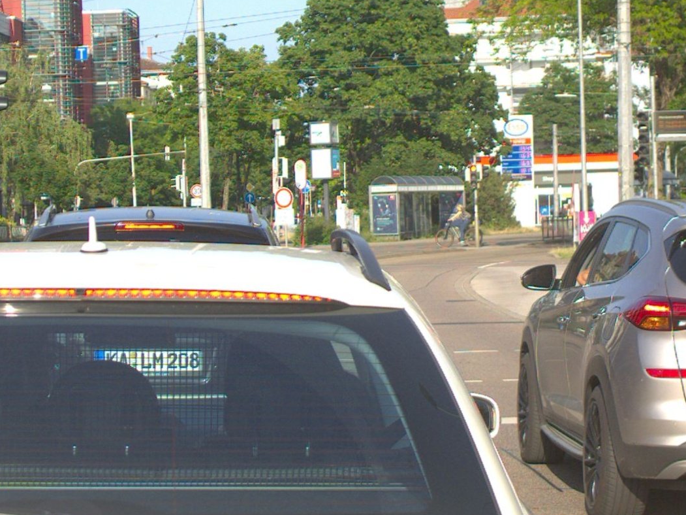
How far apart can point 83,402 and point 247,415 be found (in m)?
0.37

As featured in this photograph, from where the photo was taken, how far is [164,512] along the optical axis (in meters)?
3.63

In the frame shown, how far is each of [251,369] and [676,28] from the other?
6593 centimetres

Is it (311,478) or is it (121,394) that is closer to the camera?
(121,394)

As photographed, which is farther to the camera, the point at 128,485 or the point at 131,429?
the point at 131,429

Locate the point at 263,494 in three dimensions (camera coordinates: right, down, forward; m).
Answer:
(-0.14, 0.40, 3.80)

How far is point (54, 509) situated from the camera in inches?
131

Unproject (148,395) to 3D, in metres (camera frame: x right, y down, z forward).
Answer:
(-0.31, 0.22, 3.51)

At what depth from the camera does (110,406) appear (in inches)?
142

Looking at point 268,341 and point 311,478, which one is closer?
point 268,341

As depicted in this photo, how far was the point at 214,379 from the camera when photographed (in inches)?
143

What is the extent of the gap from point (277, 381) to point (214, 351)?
4.9 inches

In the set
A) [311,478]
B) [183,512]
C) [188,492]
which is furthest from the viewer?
[311,478]

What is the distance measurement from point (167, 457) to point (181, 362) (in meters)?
0.22

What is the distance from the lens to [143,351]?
364cm

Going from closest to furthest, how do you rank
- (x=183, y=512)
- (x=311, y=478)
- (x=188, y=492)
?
(x=188, y=492) < (x=183, y=512) < (x=311, y=478)

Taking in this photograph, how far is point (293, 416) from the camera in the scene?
141 inches

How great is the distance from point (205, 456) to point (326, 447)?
0.21m

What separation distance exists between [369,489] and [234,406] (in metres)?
0.35

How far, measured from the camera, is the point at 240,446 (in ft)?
11.1

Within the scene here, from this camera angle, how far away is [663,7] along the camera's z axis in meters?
68.7

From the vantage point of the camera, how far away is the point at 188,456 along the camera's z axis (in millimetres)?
3351

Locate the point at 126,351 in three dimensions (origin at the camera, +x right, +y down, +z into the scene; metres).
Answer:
(-0.35, 0.15, 3.61)
